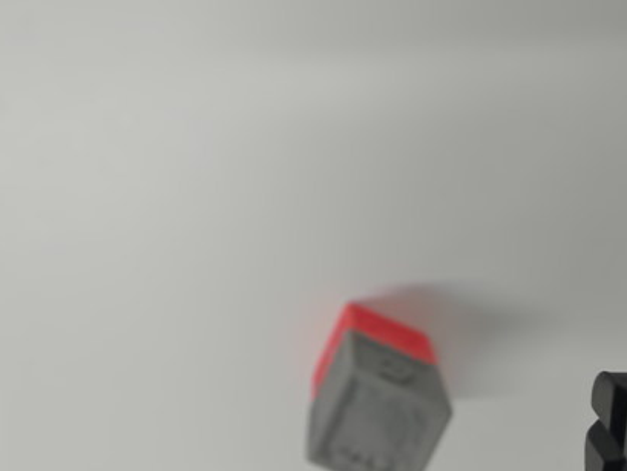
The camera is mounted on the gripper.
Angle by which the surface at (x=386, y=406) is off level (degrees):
5
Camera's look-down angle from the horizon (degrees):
76
